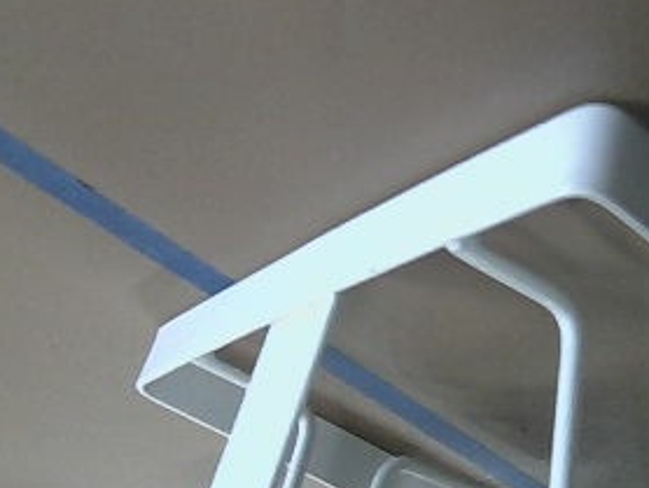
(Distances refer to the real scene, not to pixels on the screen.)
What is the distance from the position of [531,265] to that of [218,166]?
5.3 centimetres

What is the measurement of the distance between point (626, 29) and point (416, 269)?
0.070 metres

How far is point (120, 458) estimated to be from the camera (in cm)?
31.9

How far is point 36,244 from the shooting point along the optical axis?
0.219 metres

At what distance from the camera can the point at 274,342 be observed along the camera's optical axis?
0.610 feet

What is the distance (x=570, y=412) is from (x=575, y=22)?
60 millimetres

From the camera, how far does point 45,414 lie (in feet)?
0.997

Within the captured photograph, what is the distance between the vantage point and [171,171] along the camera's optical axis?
0.601 ft

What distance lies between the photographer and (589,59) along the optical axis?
0.437ft

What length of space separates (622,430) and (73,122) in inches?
4.77

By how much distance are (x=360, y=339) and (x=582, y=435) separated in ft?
0.173

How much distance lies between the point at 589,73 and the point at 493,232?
0.041 metres

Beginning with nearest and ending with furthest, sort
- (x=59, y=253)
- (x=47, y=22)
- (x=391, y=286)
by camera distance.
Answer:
(x=47, y=22), (x=391, y=286), (x=59, y=253)

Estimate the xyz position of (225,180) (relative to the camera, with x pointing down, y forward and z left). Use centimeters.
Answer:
(-1.0, 18.1, 1.6)

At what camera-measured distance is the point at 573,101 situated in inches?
5.53

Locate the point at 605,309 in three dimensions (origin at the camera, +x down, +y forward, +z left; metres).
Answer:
(0.011, 0.181, -0.048)

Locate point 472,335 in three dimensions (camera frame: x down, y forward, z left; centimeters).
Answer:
(1.7, 20.1, -2.8)

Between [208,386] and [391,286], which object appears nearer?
[391,286]

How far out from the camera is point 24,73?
0.567 ft

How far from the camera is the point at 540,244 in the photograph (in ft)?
0.558

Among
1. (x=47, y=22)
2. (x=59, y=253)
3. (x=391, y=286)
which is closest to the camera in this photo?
(x=47, y=22)

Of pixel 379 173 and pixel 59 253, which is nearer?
pixel 379 173

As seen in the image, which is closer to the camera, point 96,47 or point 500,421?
point 96,47
